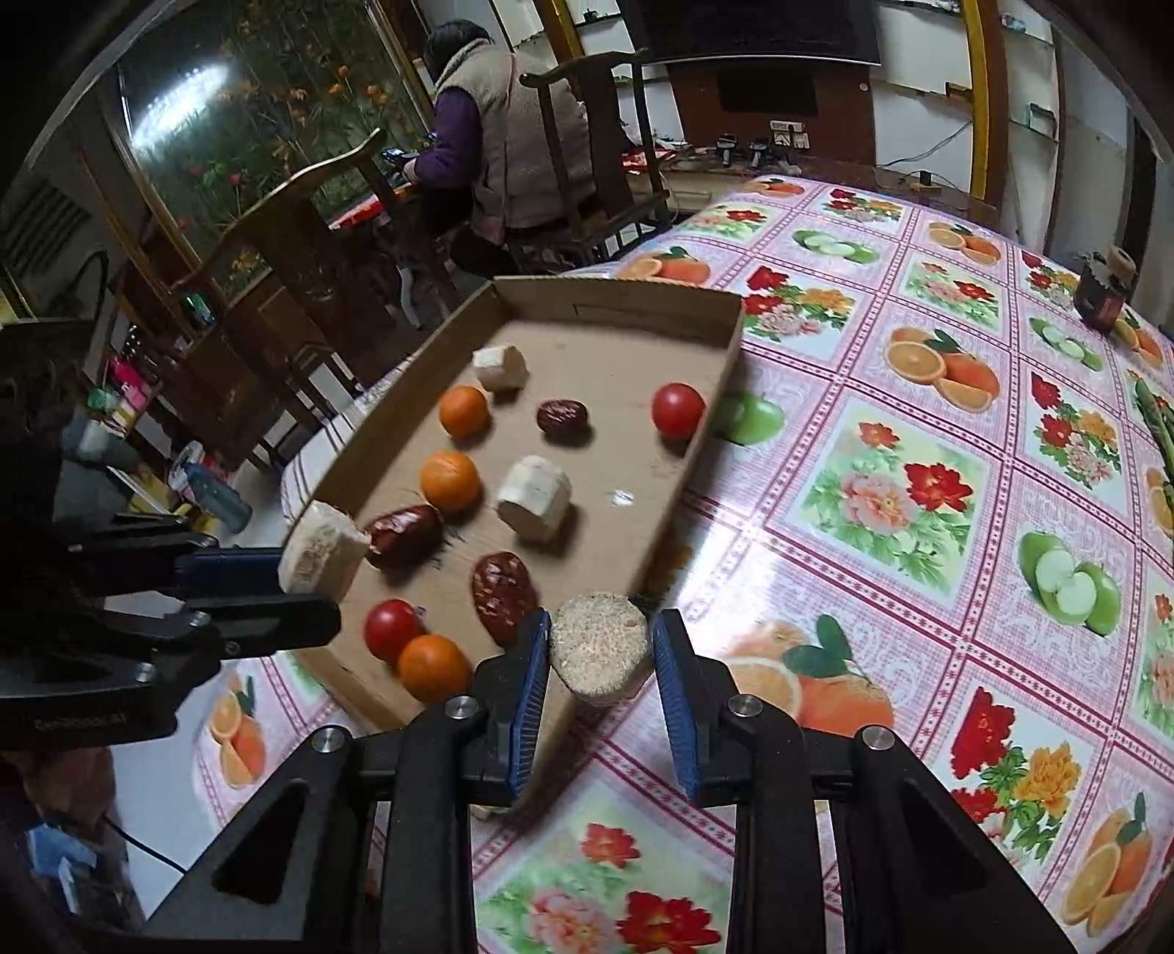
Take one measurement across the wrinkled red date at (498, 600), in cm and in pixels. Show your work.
Actual size: about 2.8 cm
Edges: (475, 609), (533, 588)
Apparent size = sqrt((533 - 475)^2 + (609 - 588)^2) = 62 px
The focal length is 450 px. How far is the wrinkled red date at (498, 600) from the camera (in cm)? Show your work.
Distance from the camera = focal length * actual size / apparent size = 450 * 2.8 / 62 = 20.3 cm
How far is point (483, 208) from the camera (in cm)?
112.5
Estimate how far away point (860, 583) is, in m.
0.181
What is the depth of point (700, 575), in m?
0.207
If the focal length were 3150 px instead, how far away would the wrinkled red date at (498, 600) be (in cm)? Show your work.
Distance from the camera = focal length * actual size / apparent size = 3150 * 2.8 / 62 = 142.3 cm
